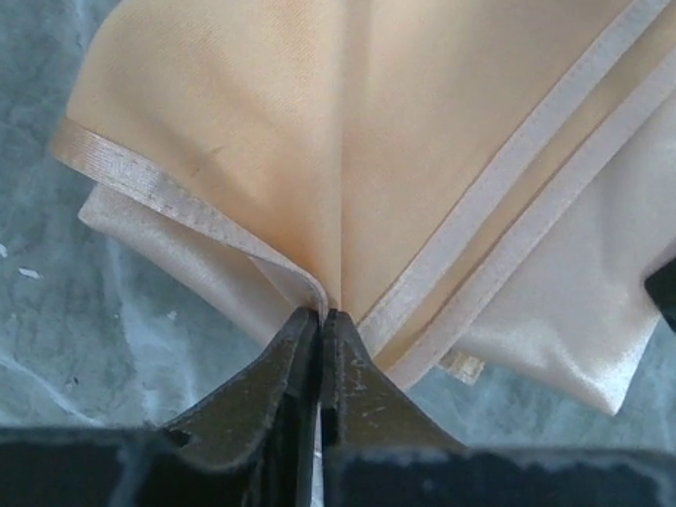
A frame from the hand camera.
What is the depth value of the spot at x=416, y=225?
Roughly 0.159 m.
Which sits closer to the camera, the spot at x=113, y=96 or the spot at x=372, y=146, in this frame?
The spot at x=113, y=96.
The spot at x=196, y=22 vs the spot at x=528, y=376, which is nearer the lens?
The spot at x=196, y=22.
what depth is the spot at x=437, y=397 at
Roughly 0.185 m.
What's the range from the camera to the spot at x=663, y=60?
Roughly 0.161 m.
